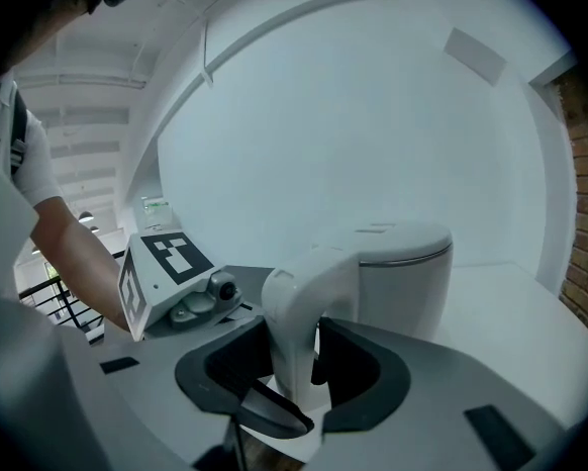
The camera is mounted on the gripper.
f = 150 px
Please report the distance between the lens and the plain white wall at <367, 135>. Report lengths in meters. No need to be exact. 0.46
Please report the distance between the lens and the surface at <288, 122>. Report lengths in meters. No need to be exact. 0.56
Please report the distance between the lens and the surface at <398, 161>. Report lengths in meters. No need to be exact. 0.44
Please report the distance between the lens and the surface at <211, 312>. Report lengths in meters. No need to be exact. 0.11
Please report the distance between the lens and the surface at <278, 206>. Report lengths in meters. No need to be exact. 0.68
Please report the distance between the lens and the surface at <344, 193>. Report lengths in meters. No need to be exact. 0.55
